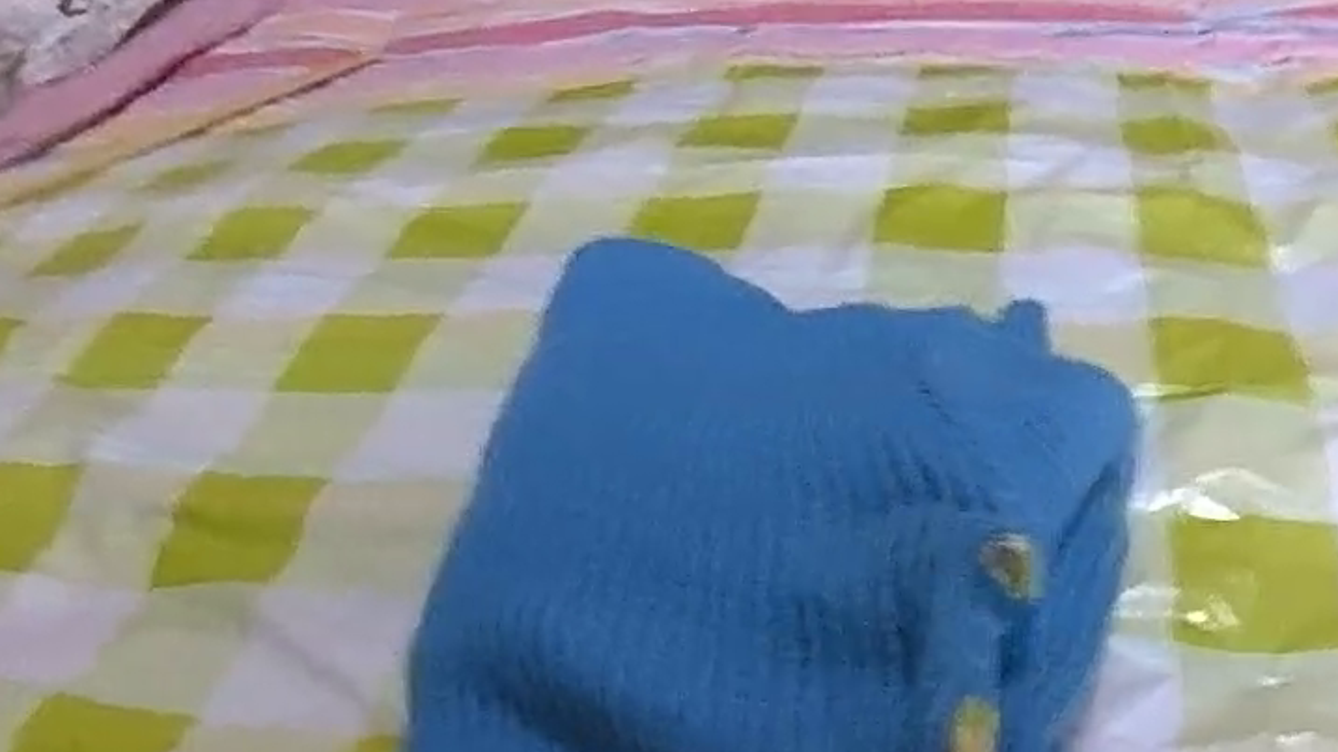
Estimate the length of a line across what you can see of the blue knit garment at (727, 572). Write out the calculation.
Actual span ≈ 16.7 cm
Opposite edges: (457, 529), (1104, 632)
Apparent span = √((1104 − 457)² + (632 − 529)²) = 655 px
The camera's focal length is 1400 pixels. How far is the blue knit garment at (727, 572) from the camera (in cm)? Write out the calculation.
Depth = focal length × actual span / apparent span = 1400 × 16.7 / 655 = 35.7 cm
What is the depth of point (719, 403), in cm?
38.7
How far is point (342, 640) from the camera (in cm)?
40.2
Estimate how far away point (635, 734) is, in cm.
30.6
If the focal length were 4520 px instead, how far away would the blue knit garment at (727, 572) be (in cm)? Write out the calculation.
Depth = focal length × actual span / apparent span = 4520 × 16.7 / 655 = 115.2 cm
